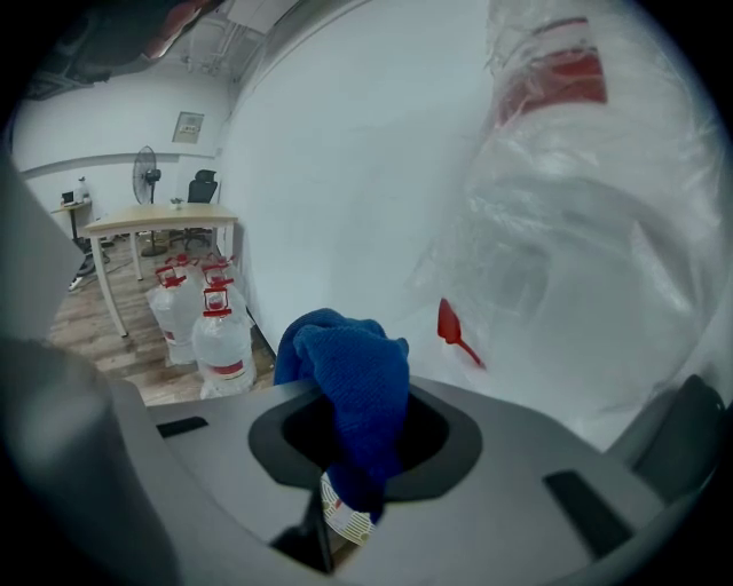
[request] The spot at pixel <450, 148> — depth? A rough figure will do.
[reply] 23 centimetres
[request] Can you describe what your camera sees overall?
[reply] A bunched blue cloth is at my gripper, close to a white surface, with large clear plastic-wrapped containers on the right. Further back on the left, several big clear jugs with red handles stand on the floor near a light wooden table. A standing fan and a dark office chair are behind the table.
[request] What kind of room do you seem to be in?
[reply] I seem to be in a white-walled office or workroom with a wood-look floor.
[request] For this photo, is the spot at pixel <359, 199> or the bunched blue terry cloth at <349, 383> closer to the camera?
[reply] the bunched blue terry cloth at <349, 383>
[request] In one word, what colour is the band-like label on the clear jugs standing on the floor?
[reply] Red
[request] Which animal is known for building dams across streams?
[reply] Beavers are known for building dams across streams.
